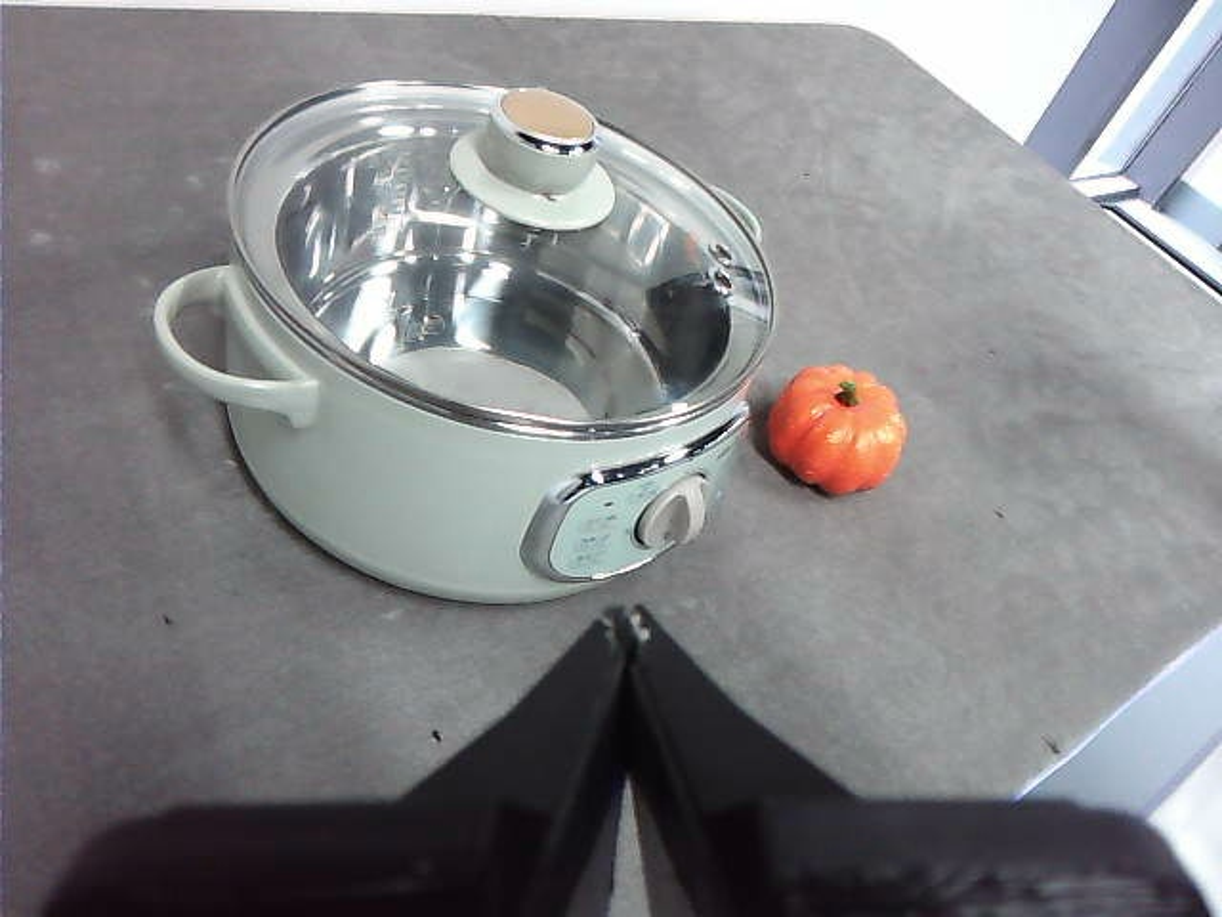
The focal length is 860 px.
Can you estimate how wide the pumpkin near (837,430) actually is (centimetres)? Tell me briefly.
=> About 8.0 cm, judging by the image.
What's the pot near (499,316)'s width (centimetres)? Tell me briefly.
=> The pot near (499,316): about 23.6 cm.
How much is the distance from the lid near (625,325) to the pumpkin near (837,430) (centimetres)? Tell me briefly.
=> Best guess: 13.8 cm.
In the real world, how long is the lid near (625,325) (centimetres)? Tell me briefly.
=> I'd say 24.3 cm.
